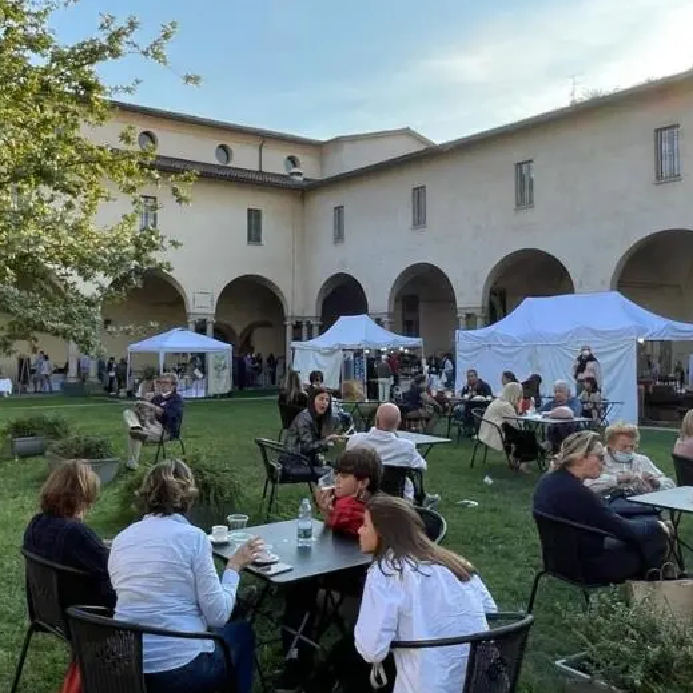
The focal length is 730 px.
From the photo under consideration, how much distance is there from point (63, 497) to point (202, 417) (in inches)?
560

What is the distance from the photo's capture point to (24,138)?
314 inches

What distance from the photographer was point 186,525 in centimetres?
284

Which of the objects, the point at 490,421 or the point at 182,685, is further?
the point at 490,421

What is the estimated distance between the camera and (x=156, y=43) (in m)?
9.84

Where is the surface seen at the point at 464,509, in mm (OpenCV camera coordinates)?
(1164, 1613, 7351)

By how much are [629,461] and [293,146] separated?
2963 cm

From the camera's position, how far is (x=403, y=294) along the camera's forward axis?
29623 millimetres

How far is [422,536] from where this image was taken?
2563 mm

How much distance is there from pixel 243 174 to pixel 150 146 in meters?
16.7

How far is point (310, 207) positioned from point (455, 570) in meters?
27.3

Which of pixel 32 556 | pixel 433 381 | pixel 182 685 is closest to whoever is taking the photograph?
pixel 182 685

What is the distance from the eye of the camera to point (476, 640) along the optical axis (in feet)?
7.79

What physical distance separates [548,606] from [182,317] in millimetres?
27567

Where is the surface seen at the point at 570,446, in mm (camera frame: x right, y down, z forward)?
(1307, 582, 4327)

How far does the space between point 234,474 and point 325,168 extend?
2920cm

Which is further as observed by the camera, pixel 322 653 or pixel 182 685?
pixel 322 653

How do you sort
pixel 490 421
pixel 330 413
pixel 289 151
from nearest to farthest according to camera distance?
pixel 330 413 → pixel 490 421 → pixel 289 151

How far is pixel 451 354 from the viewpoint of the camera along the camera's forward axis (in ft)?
90.4

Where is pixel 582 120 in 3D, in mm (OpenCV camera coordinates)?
(6377, -6098, 19789)

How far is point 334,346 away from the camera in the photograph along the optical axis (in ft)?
64.9

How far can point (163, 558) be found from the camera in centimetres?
273

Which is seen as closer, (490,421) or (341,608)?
(341,608)
